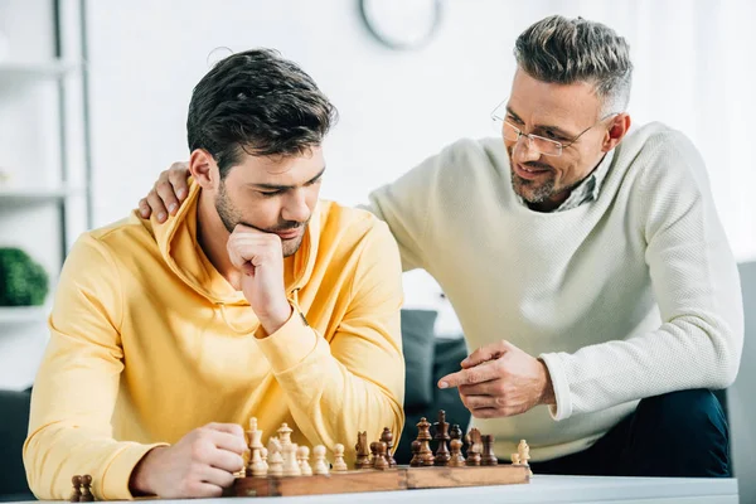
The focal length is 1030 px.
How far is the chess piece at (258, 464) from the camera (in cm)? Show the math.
Edges: (257, 448), (257, 476)
Real size: about 3.6 cm
Apparent size = 476 - 448 = 28 px
Distance = focal length * real size / apparent size = 1030 * 3.6 / 28 = 132.4 cm
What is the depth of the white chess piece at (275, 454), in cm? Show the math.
Edges: (273, 436), (276, 476)
Real size: about 5.0 cm
Apparent size = sqrt((276 - 273)^2 + (476 - 436)^2) = 40 px
Distance = focal length * real size / apparent size = 1030 * 5.0 / 40 = 128.8 cm
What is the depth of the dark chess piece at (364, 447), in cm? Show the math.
Edges: (360, 431), (363, 468)
Real size: about 5.4 cm
Apparent size = sqrt((363 - 360)^2 + (468 - 431)^2) = 37 px
Distance = focal length * real size / apparent size = 1030 * 5.4 / 37 = 150.3 cm
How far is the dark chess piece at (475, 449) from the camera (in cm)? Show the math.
Edges: (475, 428), (474, 465)
Real size: about 5.5 cm
Apparent size = sqrt((475 - 474)^2 + (465 - 428)^2) = 37 px
Distance = focal length * real size / apparent size = 1030 * 5.5 / 37 = 153.1 cm
